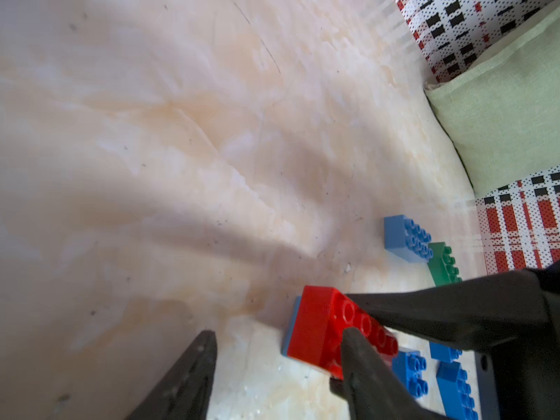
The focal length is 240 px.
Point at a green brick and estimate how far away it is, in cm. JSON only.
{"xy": [443, 270], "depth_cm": 30.0}
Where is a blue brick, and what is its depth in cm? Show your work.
Position in the image: (455, 390)
Edge pixels: (441, 395), (470, 387)
Apparent span = √((470 − 441)² + (395 − 387)²) = 30 px
Physical span ≈ 3.1 cm
Distance = focal length × physical span ÷ apparent span = 240 × 3.1 ÷ 30 = 24.8 cm
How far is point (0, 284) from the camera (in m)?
0.068
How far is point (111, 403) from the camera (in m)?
0.080
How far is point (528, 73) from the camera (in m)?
0.380
